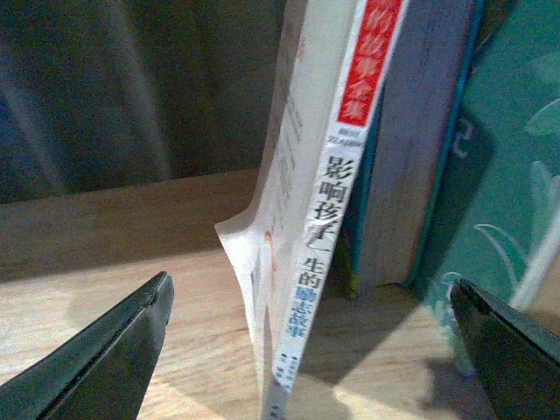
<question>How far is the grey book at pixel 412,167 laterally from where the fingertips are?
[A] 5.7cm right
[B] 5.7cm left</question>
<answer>A</answer>
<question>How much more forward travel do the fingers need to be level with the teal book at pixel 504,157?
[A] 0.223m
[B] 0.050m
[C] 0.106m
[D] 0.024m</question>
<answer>B</answer>
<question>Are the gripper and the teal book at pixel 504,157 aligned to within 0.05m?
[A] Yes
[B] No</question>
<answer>B</answer>
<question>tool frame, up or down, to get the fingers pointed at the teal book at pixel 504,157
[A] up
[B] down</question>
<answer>A</answer>
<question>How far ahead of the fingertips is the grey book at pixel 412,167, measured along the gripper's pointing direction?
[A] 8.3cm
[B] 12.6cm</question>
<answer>A</answer>
